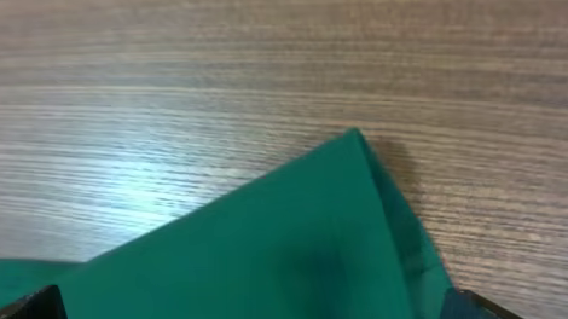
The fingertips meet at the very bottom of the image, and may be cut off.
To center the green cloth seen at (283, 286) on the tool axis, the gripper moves 0.4 in right and 1.9 in down.
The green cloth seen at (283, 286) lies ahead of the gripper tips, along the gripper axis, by 2.4 in.
